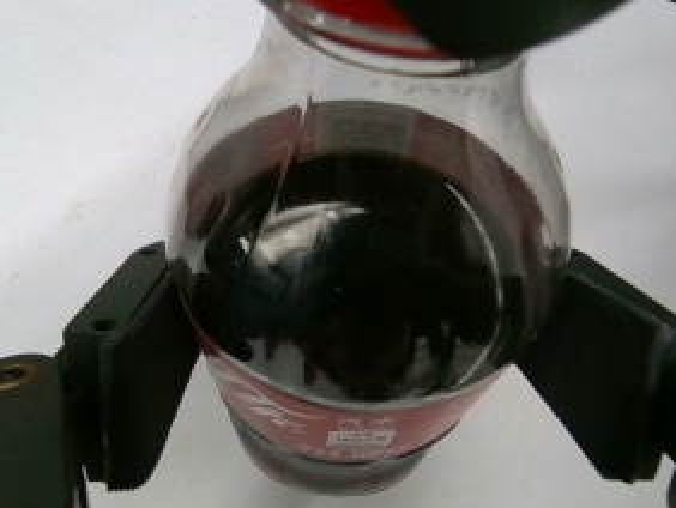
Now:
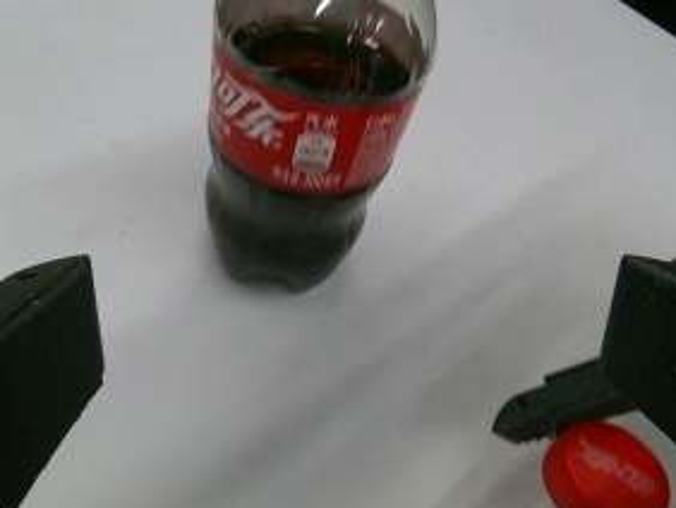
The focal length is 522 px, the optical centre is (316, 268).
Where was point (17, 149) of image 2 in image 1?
out of view
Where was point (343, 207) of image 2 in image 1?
moved
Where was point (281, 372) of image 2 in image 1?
hidden
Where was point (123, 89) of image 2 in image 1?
out of view
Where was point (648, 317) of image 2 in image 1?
on the gripper
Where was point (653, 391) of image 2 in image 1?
on the gripper
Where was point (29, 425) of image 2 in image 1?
on the gripper
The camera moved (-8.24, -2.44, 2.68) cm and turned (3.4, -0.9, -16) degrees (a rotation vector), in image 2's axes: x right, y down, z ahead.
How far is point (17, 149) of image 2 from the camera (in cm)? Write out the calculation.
Same point in image 1: out of view, so can't triangulate
Estimated depth: about 22.2 cm
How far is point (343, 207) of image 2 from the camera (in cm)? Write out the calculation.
Same point in image 1: it moved, so can't triangulate
Estimated depth: about 16.8 cm
